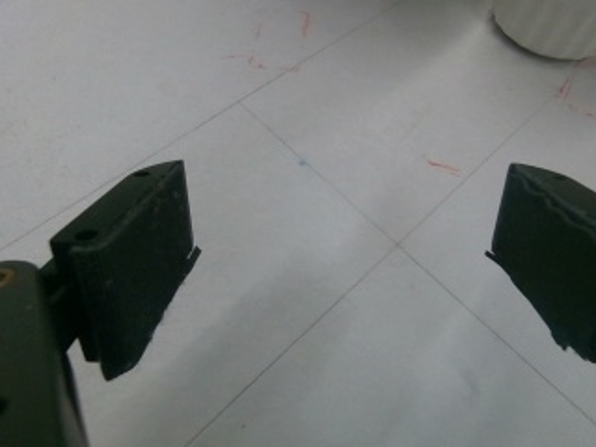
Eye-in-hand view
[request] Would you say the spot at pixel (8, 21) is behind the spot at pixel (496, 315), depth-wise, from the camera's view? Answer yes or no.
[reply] Yes
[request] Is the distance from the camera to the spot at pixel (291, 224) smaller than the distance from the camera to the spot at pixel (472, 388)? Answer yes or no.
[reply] No
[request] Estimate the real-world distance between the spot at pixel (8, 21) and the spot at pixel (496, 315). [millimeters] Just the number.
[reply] 251
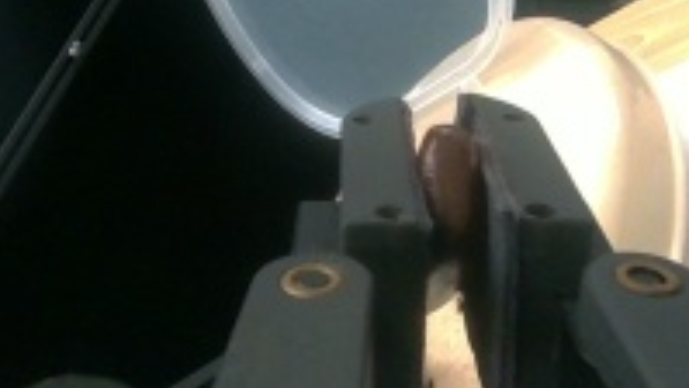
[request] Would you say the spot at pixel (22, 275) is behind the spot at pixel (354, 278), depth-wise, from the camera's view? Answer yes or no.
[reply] Yes
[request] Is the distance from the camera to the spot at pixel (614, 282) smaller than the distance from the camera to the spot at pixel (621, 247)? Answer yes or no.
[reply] Yes
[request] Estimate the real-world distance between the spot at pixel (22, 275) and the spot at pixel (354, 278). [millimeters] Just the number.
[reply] 1187
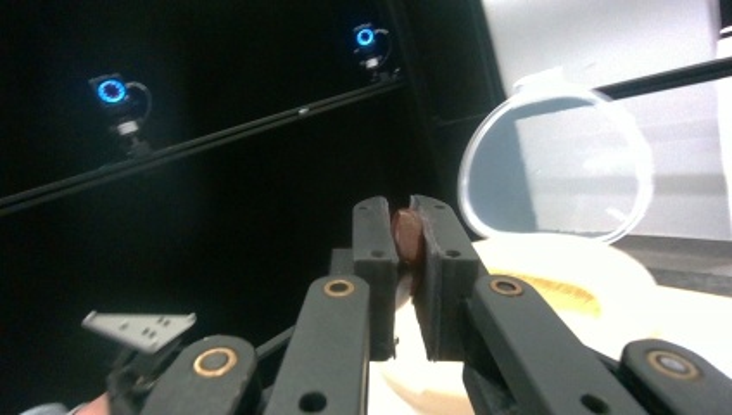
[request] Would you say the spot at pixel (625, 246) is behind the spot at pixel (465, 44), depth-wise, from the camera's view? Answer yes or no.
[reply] Yes
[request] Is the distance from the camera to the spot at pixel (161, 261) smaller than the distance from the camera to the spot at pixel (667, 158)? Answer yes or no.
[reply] Yes
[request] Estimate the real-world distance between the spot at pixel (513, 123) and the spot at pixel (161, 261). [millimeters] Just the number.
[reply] 1055
